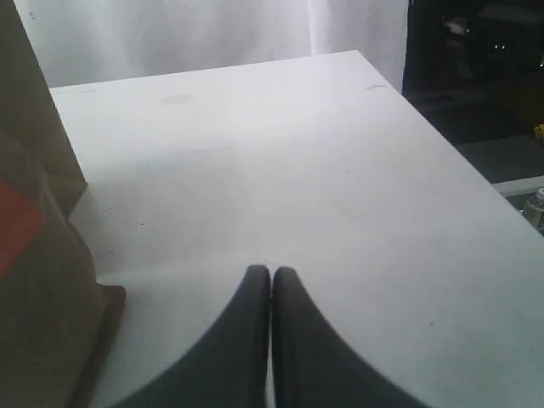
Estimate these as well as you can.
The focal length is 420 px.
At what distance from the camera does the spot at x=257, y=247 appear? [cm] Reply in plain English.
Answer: 37.1 centimeters, roughly.
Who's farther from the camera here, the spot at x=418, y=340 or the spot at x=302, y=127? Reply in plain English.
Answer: That would be the spot at x=302, y=127.
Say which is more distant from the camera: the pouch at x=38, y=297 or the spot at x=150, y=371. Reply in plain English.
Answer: The spot at x=150, y=371 is farther.
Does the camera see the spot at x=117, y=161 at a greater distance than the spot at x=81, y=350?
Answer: Yes
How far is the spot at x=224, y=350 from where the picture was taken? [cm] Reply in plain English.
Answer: The spot at x=224, y=350 sits about 7.4 centimeters away.
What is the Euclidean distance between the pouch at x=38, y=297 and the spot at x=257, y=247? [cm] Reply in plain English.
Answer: 18.0 centimeters or so.
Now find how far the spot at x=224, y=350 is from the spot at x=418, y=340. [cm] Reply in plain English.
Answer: Close to 24.4 centimeters.
